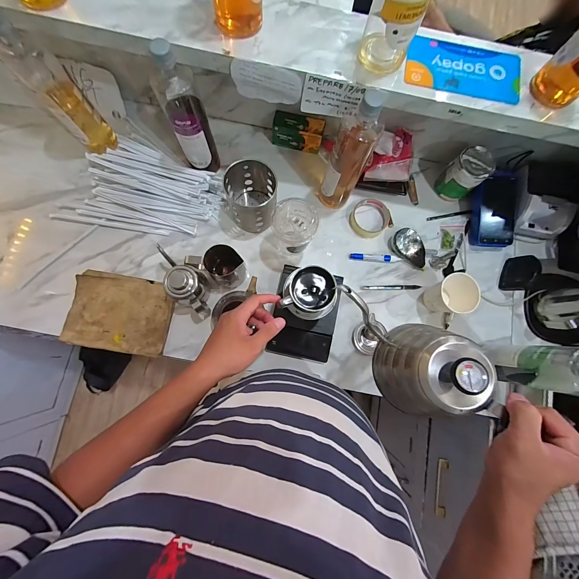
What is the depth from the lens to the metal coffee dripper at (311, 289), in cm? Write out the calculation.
Edge pixels: (281, 293), (338, 293)
Real size parallel to the image plane ≈ 9.5 cm
Size in pixels = 338 - 281 = 57 px
Focal length ≈ 280 px
Distance from the camera = focal length * real size / size in pixels = 280 * 9.5 / 57 = 46.7 cm
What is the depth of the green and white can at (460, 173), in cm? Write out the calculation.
Edge pixels: (438, 196), (489, 151)
Real size parallel to the image plane ≈ 15.0 cm
Size in pixels = sqrt((489 - 438)^2 + (196 - 151)^2) = 68 px
Distance from the camera = focal length * real size / size in pixels = 280 * 15.0 / 68 = 61.8 cm
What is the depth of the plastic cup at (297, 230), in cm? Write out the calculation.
Edge pixels: (294, 197), (294, 255)
Real size parallel to the image plane ≈ 11.7 cm
Size in pixels = 255 - 197 = 58 px
Distance from the camera = focal length * real size / size in pixels = 280 * 11.7 / 58 = 56.5 cm
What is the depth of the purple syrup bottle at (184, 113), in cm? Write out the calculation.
Edge pixels: (155, 38), (212, 172)
Real size parallel to the image plane ≈ 26.9 cm
Size in pixels = sqrt((212 - 155)^2 + (172 - 38)^2) = 146 px
Distance from the camera = focal length * real size / size in pixels = 280 * 26.9 / 146 = 51.6 cm
